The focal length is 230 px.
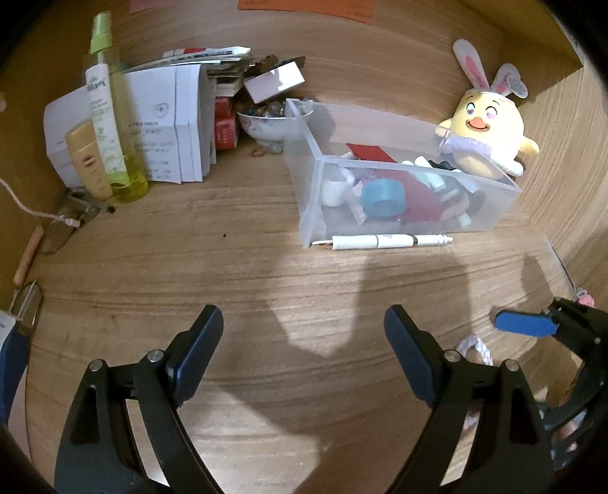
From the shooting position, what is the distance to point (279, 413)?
10.3 centimetres

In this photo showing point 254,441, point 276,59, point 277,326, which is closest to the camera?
point 254,441

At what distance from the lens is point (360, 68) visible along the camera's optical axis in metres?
0.30

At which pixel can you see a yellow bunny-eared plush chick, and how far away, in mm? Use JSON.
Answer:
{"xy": [488, 129], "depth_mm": 261}

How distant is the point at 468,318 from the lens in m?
0.15

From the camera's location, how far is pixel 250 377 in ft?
0.38

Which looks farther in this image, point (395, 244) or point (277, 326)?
point (395, 244)

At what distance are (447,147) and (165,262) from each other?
401 millimetres

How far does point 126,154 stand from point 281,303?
21.8 cm

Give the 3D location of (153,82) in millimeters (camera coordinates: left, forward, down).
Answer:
(141, 145, -154)

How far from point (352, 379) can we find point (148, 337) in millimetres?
132

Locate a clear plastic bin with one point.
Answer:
(315, 190)

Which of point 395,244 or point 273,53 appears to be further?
point 273,53

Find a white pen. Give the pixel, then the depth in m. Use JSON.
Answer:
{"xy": [384, 241], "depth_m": 0.188}

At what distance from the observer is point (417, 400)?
0.358 feet

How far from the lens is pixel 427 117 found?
1.217 feet

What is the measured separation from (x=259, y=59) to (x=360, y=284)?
1.126 ft

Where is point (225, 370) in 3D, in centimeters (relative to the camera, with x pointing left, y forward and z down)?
(4.5, 11.6, 7.2)

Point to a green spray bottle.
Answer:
(110,125)

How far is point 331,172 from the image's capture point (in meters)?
0.14

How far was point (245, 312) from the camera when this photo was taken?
0.14m
